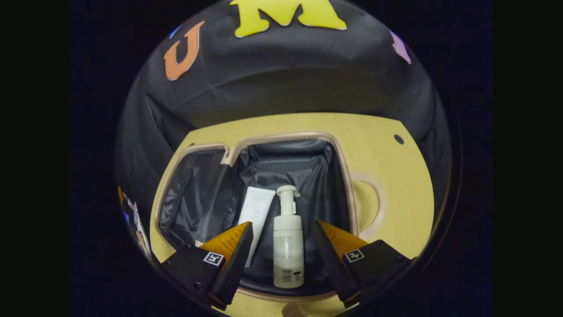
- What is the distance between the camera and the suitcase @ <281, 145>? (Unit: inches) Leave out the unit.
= 12.3
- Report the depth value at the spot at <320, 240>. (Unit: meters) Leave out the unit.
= 0.113
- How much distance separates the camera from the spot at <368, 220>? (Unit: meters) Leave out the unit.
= 0.225
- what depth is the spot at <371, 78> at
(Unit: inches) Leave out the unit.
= 14.2
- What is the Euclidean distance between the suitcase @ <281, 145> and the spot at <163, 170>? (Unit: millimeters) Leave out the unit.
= 587
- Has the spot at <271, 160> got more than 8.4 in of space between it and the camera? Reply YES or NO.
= YES
